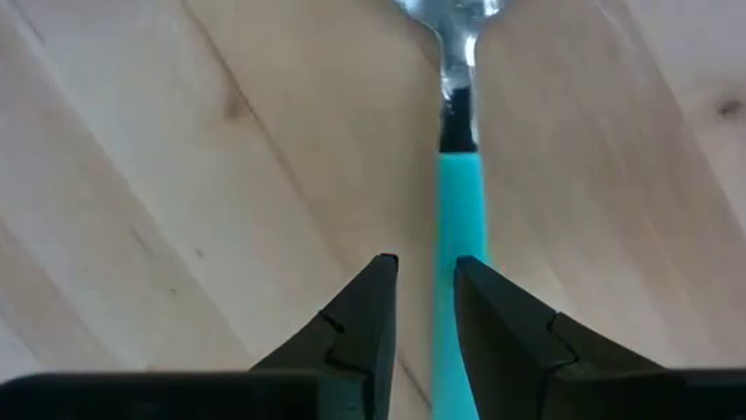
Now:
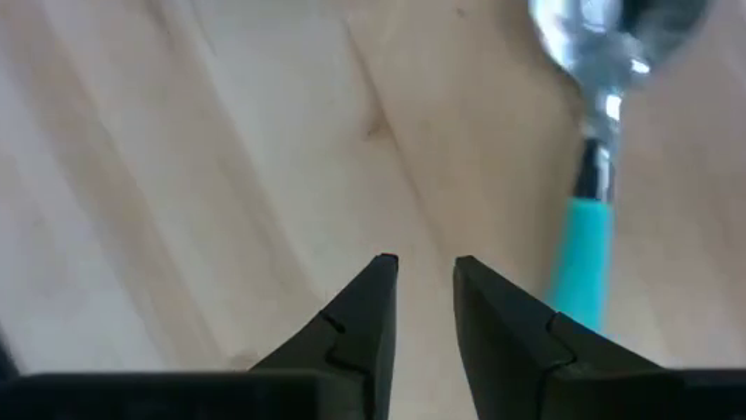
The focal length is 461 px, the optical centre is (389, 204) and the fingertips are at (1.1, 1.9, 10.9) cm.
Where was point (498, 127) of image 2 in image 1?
[359, 88]
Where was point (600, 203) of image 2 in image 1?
[471, 155]
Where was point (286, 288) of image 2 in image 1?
[173, 289]
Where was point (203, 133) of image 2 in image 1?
[52, 136]
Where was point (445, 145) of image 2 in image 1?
[308, 115]
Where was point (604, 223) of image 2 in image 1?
[478, 174]
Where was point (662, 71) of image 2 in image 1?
[514, 5]
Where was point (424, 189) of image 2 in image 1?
[295, 165]
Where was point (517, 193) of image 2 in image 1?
[388, 156]
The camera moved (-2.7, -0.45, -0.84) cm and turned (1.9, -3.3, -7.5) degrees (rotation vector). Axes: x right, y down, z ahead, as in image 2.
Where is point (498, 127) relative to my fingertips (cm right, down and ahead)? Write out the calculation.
Match in image 1: (359, 88)
Lens distortion: small
Without the rotation = (359, 88) rotated by (-1.9, 3.3, 7.5) degrees = (400, 103)
Shift in x = 400 - 498 = -98 px
Pixels from centre = 400 - 389 = 11 px
Depth = (focal length * move right - pixels from centre * move ahead) / shift = (461 * (-2.7) - 11 * (-0.84)) / (-98) = (-1244.7 - (-9.24)) / (-98) = -1235.46 / (-98) = 12.6 cm
Right of the camera = (x - centre x) * depth / focal length = (498 - 389) * 12.6 / 461 = 3.0 cm
Down from the camera = (y - centre y) * depth / focal length = (127 - 204) * 12.6 / 461 = -2.1 cm
From the fingertips = (right, down, depth) - fingertips = (3.0, -2.1, 12.6) - (1.1, 1.9, 10.9) = (1.9, -4.0, 1.7) cm
If I closed now, would that point be between the fingertips? no
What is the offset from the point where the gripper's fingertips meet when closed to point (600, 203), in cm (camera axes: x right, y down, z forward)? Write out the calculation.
Match in image 1: (471, 155)
Lens distortion: small
Without the rotation = (471, 155) rotated by (-1.9, 3.3, 7.5) degrees = (503, 183)
Shift in x = 503 - 600 = -97 px
Pixels from centre = 503 - 389 = 114 px
Depth = (focal length * move right - pixels from centre * move ahead) / shift = (461 * (-2.7) - 114 * (-0.84)) / (-97) = (-1244.7 - (-95.76)) / (-97) = -1148.94 / (-97) = 11.8 cm
Right of the camera = (x - centre x) * depth / focal length = (600 - 389) * 11.8 / 461 = 5.4 cm
Down from the camera = (y - centre y) * depth / focal length = (203 - 204) * 11.8 / 461 = 0.0 cm
From the fingertips = (right, down, depth) - fingertips = (5.4, 0.0, 11.8) - (1.1, 1.9, 10.9) = (4.3, -1.9, 0.9) cm
If I closed now, would that point be between the fingertips? maybe
